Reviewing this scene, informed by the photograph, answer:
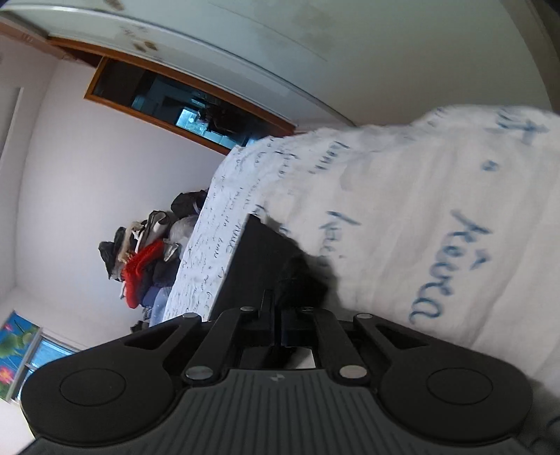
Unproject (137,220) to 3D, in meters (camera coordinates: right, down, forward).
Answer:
(-1.463, -0.148, 2.459)

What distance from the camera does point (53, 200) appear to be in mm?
2096

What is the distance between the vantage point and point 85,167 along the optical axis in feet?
6.98

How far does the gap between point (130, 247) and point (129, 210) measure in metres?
0.47

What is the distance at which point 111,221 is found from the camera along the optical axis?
2.38 metres

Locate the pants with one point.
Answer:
[258,266]

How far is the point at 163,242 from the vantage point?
87.95 inches

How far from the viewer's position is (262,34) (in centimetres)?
45.0

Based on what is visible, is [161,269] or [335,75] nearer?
[335,75]

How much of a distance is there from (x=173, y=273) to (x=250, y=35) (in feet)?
6.34

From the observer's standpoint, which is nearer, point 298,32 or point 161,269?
point 298,32

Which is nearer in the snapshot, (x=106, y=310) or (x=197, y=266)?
(x=197, y=266)

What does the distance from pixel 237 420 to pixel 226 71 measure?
3.640ft

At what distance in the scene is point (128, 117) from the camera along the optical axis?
2.13 meters

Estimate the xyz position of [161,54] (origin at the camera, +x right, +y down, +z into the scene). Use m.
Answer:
(-0.546, -0.851, 0.927)

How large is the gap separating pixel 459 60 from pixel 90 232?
122.97 inches

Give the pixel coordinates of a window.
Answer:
(25, 346)

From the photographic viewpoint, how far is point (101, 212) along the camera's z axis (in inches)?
91.28

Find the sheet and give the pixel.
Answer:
(437, 217)

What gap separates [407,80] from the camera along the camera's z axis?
0.37 meters
